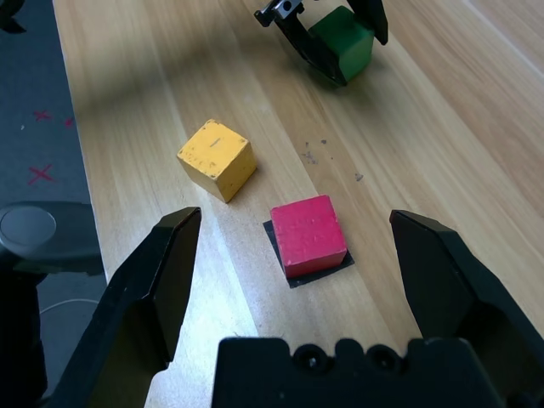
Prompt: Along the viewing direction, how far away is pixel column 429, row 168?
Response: 26.5 cm.

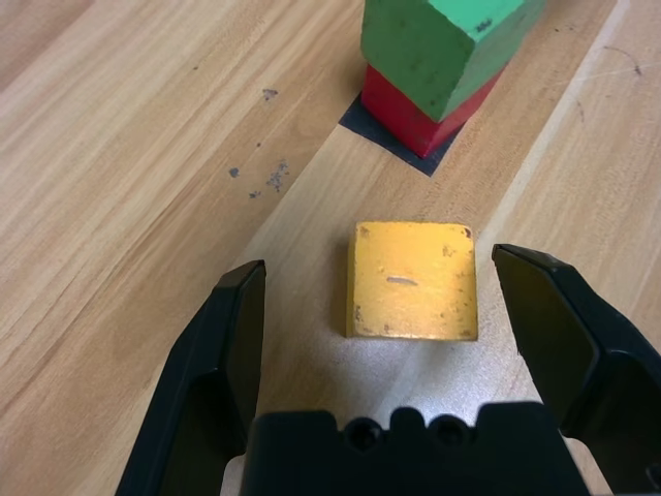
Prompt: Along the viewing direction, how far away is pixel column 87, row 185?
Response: 17.6 cm.

